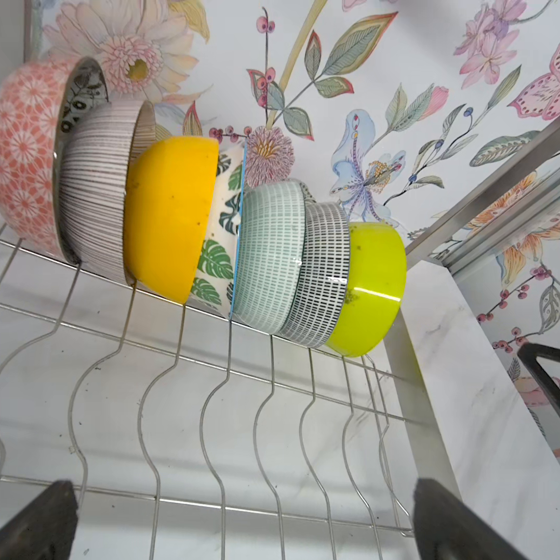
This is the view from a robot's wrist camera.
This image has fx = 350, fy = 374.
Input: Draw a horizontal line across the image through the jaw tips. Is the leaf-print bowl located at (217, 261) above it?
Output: yes
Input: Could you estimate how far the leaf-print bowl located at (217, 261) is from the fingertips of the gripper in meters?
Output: 0.148 m
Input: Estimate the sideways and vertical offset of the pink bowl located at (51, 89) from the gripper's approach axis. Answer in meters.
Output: left: 0.097 m / up: 0.099 m
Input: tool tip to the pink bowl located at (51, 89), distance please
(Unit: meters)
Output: 0.197 m
